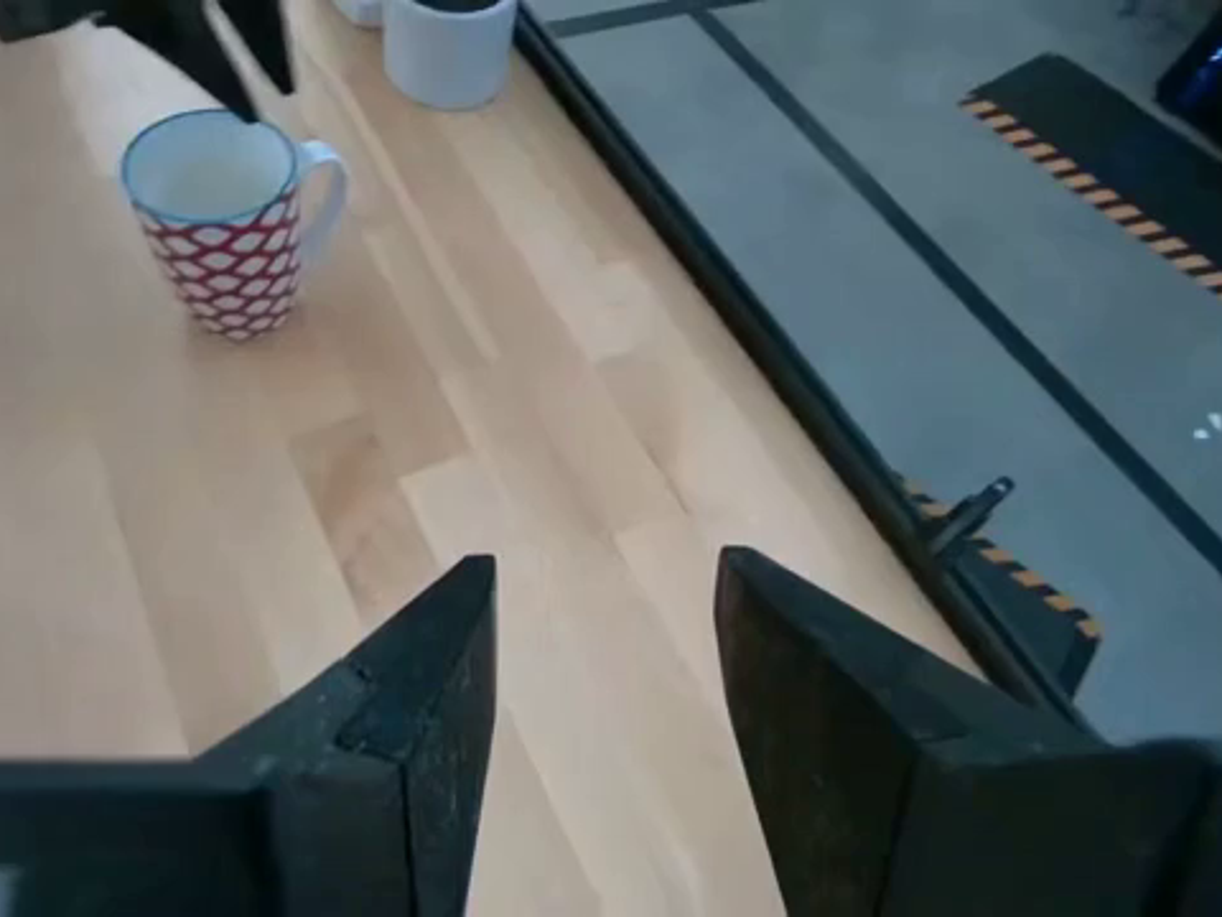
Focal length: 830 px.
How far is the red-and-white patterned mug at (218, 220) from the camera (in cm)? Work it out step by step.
Physical size: about 10.6 cm
Edge pixels: (128, 190), (318, 254)
Apparent size = sqrt((318 - 128)^2 + (254 - 190)^2) = 200 px
Depth = focal length * physical size / apparent size = 830 * 10.6 / 200 = 44.0 cm
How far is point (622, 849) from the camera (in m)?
0.37
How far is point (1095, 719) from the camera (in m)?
1.32
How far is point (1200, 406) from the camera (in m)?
1.70
